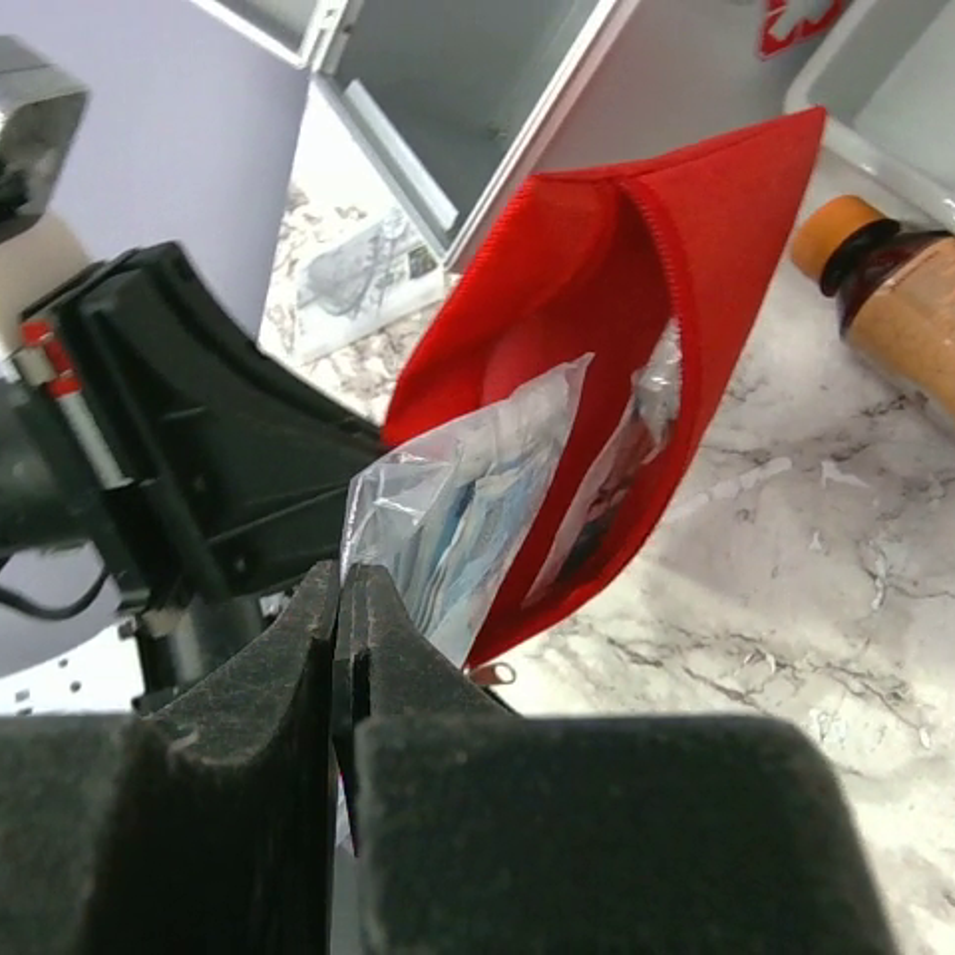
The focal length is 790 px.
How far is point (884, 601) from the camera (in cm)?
27.1
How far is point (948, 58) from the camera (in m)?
0.258
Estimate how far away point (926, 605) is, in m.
0.260
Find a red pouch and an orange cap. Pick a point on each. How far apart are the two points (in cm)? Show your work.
Red pouch: at (599, 253), depth ≈ 19.6 cm
Orange cap: at (846, 213), depth ≈ 25.3 cm
Difference across the image ≈ 10.1 cm
Depth difference = 25.3 − 19.6 = 5.7 cm
Distance = √(difference across the image² + depth difference²) = √(10.1² + 5.7²) = 11.6 cm
